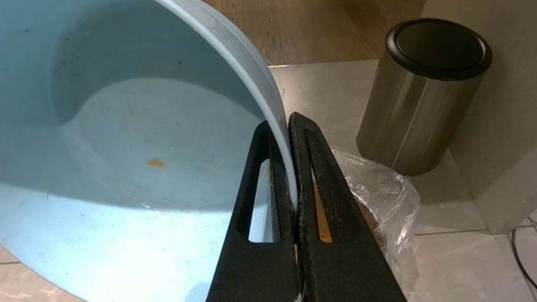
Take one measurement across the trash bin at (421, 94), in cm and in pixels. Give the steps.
Actual size ~ 19.6 cm
Edges: (376, 73), (463, 114)
Apparent size = sqrt((463 - 376)**2 + (114 - 73)**2) = 96 px
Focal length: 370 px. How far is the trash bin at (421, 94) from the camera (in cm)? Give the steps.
Depth = focal length * actual size / apparent size = 370 * 19.6 / 96 = 75.5 cm
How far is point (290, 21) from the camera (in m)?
1.372
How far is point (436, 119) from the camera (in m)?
0.749
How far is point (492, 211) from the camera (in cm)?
78.6
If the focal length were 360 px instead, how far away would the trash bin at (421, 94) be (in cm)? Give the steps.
Depth = focal length * actual size / apparent size = 360 * 19.6 / 96 = 73.5 cm
